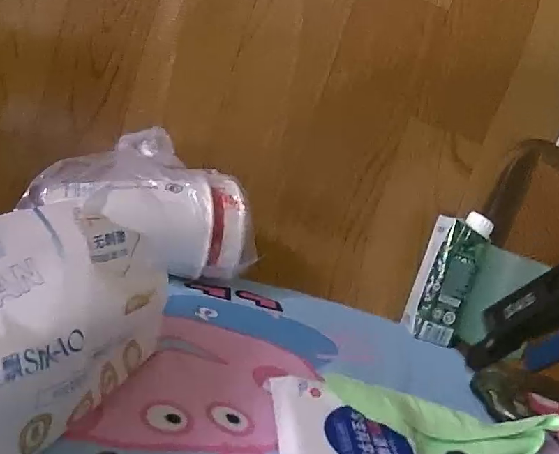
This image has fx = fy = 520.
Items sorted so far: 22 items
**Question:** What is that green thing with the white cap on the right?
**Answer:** It's a drink carton with a white screw cap.

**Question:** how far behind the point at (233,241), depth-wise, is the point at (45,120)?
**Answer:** 2.7 inches.

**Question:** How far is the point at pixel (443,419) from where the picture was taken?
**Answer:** 10.4 inches.

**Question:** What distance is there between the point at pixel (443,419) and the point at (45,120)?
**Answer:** 17.0 inches.

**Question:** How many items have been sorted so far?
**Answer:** So far, 22 items have been sorted.

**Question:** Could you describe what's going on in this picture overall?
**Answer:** Several packaged items sit on a blue surface decorated with a pink cartoon pig face, with brown wood-grain panels behind. On the left are a large white package and a clear plastic bag holding white and red items, while a carton stands on the right. A white and green item lies at the front, and some dark objects are at the right edge.

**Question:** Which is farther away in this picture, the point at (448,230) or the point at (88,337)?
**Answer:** The point at (448,230).

